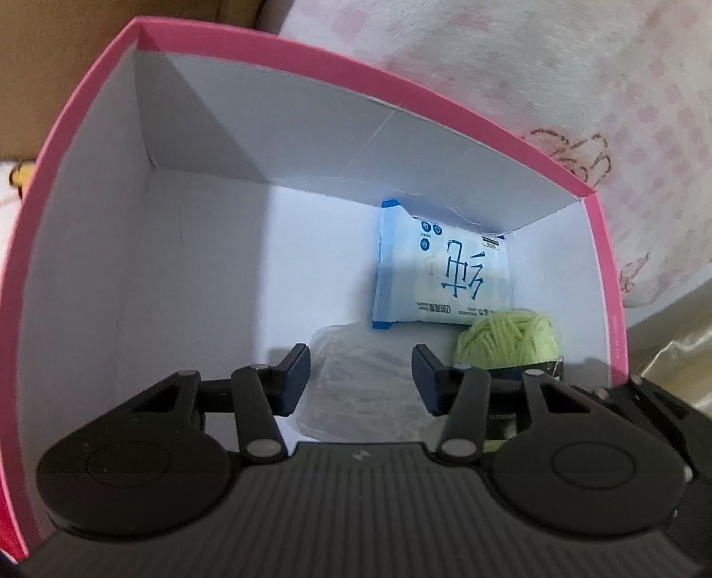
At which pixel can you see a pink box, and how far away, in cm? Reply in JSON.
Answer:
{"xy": [249, 58], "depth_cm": 9.5}

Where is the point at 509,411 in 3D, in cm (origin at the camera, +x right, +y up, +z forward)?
(4.6, -4.1, 8.8)

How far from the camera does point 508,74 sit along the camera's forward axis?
4.63 inches

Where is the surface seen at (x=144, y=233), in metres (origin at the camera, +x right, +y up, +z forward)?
(-0.114, 0.024, 0.150)

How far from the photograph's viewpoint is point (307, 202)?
19.3 centimetres

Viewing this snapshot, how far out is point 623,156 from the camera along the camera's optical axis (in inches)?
6.11

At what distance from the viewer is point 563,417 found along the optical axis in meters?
0.063

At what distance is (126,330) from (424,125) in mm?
173

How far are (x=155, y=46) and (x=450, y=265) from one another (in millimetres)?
197

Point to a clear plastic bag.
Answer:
(356, 378)

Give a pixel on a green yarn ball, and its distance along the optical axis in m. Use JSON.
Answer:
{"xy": [507, 337], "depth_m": 0.171}

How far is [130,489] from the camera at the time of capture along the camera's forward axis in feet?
0.130

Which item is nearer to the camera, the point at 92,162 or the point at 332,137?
the point at 92,162

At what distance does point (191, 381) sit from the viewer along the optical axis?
0.086 m

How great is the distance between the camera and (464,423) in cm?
7.0

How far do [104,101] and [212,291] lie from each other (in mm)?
109

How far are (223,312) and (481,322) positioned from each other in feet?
0.482

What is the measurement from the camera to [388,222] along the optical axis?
8.16 inches

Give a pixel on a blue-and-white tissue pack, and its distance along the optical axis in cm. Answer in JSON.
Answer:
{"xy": [440, 271], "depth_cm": 20.3}

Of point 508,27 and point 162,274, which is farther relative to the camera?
point 162,274

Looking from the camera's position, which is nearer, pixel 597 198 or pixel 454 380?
pixel 454 380
